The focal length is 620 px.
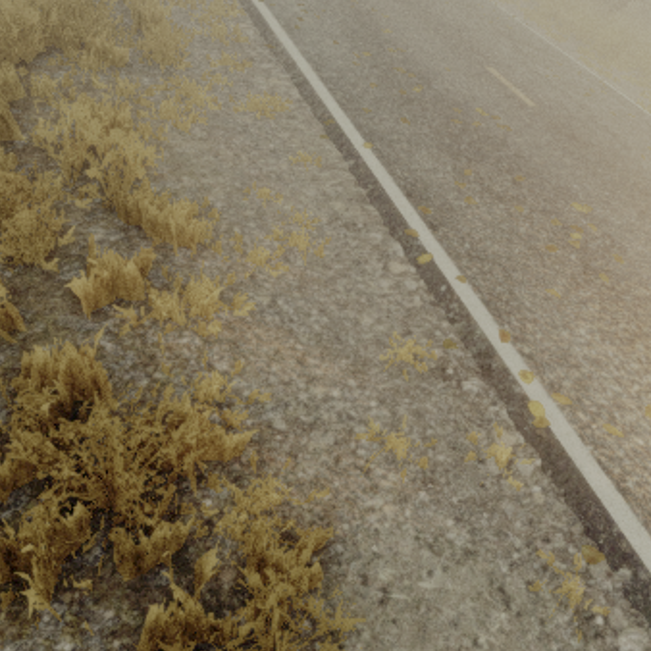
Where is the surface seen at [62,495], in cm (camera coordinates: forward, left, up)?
(314, 118, -78)

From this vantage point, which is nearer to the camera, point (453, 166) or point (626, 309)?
point (626, 309)

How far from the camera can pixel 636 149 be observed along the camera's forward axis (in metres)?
9.09

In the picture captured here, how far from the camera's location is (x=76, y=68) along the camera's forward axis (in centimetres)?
730

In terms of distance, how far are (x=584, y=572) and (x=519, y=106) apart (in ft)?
24.7

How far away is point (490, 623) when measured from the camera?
11.1 ft

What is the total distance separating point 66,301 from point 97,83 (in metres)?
3.48

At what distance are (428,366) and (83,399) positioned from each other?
93.8 inches

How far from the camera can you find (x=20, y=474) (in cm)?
354

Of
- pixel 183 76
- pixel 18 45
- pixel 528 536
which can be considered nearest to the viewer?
pixel 528 536

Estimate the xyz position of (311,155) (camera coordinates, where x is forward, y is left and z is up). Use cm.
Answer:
(697, 12, 193)

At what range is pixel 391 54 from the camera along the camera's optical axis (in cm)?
964

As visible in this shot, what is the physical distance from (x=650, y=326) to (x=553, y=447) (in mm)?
2048

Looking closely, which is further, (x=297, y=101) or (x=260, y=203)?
(x=297, y=101)

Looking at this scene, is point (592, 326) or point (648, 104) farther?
point (648, 104)

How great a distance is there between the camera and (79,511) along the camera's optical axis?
3.16 metres

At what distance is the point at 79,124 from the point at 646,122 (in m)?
9.72

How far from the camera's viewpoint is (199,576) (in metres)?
3.22

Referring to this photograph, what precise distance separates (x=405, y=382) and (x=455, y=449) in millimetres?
663

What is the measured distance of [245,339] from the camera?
4.66 meters

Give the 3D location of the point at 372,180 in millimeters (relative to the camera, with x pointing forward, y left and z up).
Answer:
(6640, -548, 1593)

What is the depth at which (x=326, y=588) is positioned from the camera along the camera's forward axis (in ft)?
11.2

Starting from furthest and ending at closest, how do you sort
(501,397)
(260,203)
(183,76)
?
(183,76), (260,203), (501,397)
